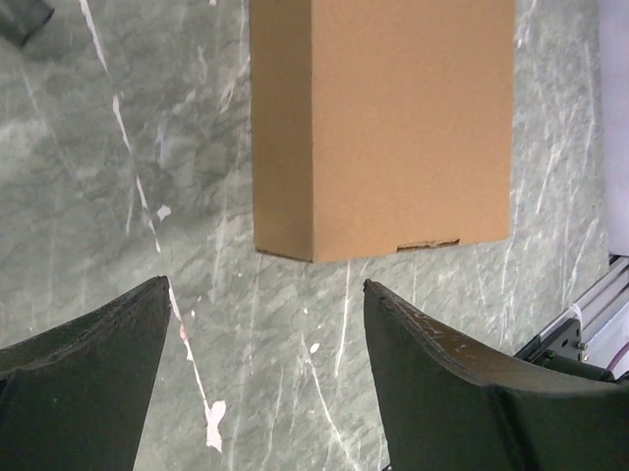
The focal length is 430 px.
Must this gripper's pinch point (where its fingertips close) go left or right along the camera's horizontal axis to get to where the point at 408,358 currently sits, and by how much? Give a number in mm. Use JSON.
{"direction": "right", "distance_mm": 39}

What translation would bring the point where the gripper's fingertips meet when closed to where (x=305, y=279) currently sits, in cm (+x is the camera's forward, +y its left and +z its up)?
(14.0, -1.1, -1.1)

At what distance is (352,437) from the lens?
1.077 ft

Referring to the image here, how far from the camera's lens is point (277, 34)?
226 millimetres

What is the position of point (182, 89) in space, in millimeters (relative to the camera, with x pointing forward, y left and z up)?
(227, 72, 80)

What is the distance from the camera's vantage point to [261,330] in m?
0.270

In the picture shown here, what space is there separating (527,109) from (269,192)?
1.122ft

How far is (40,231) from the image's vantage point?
18.9cm

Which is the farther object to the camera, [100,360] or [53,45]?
[53,45]

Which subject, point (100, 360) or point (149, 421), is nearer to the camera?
point (100, 360)

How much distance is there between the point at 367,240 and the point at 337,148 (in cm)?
5.2

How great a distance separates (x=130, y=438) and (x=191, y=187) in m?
0.151

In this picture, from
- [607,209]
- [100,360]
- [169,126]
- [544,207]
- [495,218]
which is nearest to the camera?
[100,360]

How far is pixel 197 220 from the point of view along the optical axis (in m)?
0.238

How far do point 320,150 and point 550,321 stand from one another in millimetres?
444

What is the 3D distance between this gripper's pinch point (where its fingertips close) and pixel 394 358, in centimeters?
5.5

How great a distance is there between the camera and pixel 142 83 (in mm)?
214

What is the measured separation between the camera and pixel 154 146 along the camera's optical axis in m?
0.220

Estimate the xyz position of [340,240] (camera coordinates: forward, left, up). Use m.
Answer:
(0.222, -0.013, -0.003)

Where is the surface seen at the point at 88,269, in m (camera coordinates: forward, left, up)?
(0.203, 0.113, -0.017)

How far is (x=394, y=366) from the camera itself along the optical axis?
0.361ft

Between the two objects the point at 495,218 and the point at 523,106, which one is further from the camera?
the point at 523,106

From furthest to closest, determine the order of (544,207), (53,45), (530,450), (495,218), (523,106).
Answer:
(544,207), (523,106), (495,218), (53,45), (530,450)

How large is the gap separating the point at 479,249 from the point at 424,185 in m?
0.187

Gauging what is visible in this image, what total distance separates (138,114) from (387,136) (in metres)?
0.134

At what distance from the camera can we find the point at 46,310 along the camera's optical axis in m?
0.193

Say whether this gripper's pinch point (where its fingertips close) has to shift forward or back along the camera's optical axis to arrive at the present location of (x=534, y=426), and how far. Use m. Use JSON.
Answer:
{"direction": "back", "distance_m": 0.096}
